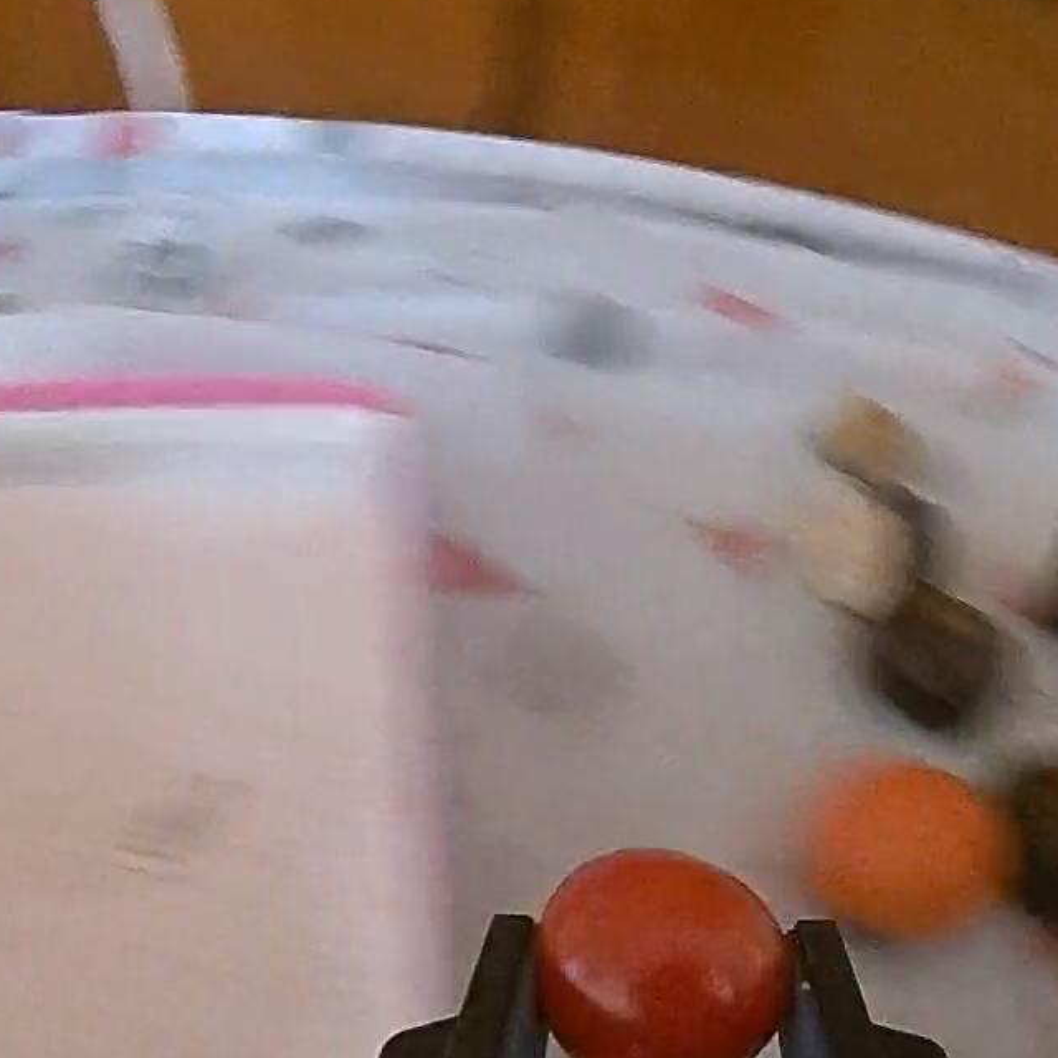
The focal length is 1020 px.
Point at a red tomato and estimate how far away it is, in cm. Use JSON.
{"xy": [660, 977], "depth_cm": 10.7}
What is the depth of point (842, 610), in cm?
27.9
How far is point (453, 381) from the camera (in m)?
0.296
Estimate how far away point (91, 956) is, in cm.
15.6
